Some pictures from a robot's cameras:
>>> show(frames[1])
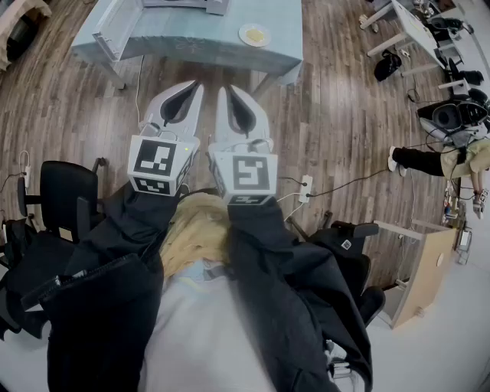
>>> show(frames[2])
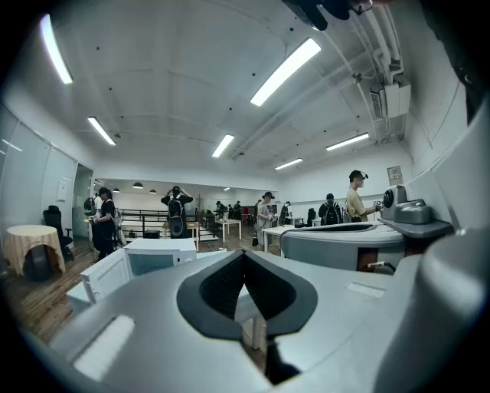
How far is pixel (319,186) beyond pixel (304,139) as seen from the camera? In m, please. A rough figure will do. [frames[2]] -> 1.0 m
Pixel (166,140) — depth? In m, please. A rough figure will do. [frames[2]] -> 3.4 m
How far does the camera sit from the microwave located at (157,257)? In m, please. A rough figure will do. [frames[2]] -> 0.6 m
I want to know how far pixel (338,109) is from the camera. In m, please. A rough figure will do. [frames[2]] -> 1.9 m
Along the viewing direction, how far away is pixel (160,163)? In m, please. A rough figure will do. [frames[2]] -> 3.4 m
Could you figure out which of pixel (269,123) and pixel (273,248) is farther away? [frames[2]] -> Pixel (273,248)
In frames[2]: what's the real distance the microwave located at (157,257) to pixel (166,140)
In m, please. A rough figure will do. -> 4.2 m
